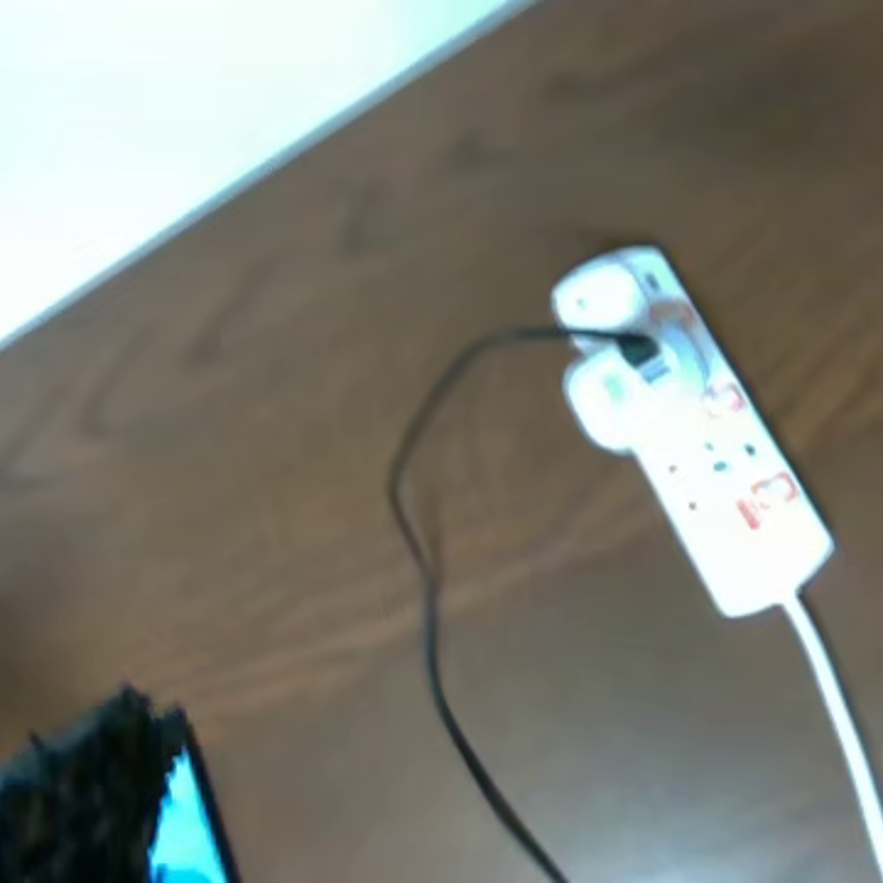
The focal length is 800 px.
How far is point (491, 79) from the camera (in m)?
0.527
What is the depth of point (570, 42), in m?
0.514
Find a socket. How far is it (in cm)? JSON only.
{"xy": [695, 437], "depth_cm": 41.8}
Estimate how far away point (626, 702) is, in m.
0.431
